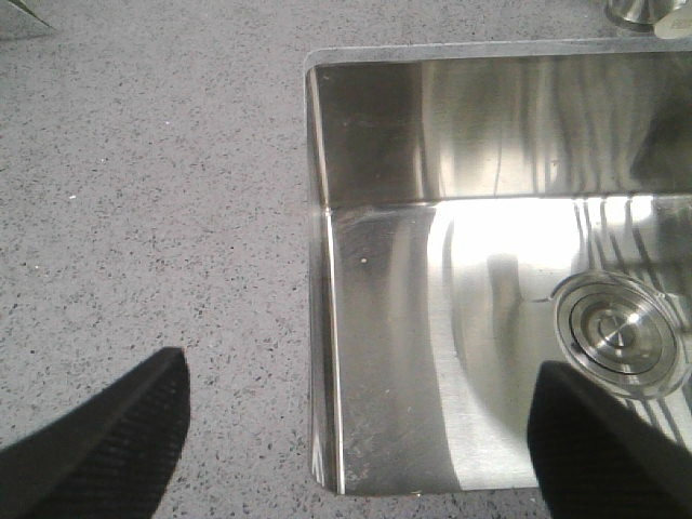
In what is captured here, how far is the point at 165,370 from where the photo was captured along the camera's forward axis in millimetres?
101

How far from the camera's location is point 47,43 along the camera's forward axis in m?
0.448

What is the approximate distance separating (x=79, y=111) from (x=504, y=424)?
1.410ft

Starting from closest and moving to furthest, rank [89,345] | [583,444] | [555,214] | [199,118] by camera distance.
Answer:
[583,444] → [89,345] → [199,118] → [555,214]

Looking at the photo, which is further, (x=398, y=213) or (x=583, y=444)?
(x=398, y=213)

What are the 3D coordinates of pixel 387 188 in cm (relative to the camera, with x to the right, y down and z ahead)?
(6.0, -5.4, 59.4)

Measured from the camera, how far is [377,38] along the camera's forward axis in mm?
454

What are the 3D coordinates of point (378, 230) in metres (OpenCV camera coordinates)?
(0.051, -0.007, 0.592)

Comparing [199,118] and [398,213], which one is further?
[398,213]

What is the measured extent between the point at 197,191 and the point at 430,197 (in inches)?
12.85

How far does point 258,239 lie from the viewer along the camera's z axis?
1.092 feet

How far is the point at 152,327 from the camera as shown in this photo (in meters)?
0.299

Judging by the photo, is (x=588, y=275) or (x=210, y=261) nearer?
(x=210, y=261)

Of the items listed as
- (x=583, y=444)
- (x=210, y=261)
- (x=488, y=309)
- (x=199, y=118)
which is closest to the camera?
(x=583, y=444)

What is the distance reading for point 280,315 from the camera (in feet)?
0.993

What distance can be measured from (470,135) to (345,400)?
28.3 centimetres

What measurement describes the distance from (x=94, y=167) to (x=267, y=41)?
0.587 feet

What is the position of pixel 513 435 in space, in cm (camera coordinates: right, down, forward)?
(15.3, 17.0, 45.9)

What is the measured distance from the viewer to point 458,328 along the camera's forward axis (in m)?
0.517

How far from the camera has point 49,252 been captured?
329 millimetres

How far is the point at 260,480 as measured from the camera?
254 millimetres
